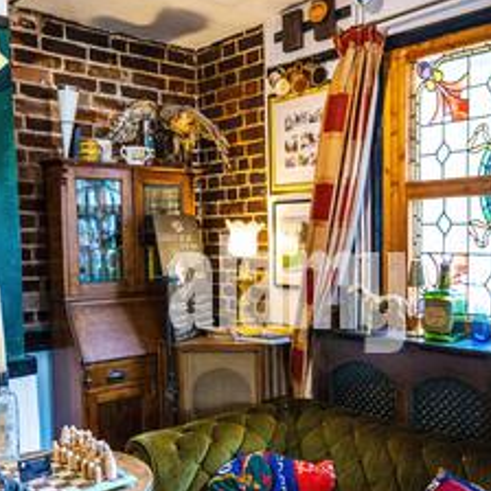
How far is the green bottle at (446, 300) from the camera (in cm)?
267.4
